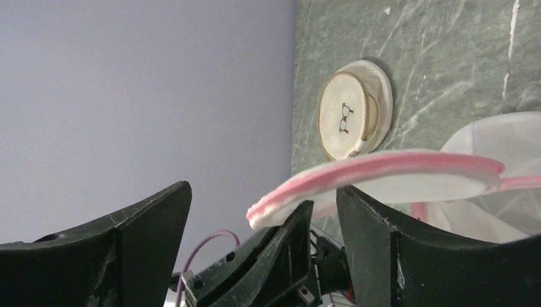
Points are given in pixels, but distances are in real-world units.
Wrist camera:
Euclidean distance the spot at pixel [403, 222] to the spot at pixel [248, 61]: 0.687 m
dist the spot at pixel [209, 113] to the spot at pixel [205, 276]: 0.516 m
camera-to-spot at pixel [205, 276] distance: 0.231 m
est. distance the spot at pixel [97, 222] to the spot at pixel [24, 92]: 0.654 m
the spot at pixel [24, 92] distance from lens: 0.558 m
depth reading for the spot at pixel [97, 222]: 0.091 m
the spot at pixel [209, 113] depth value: 0.697 m
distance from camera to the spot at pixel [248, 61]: 0.715 m
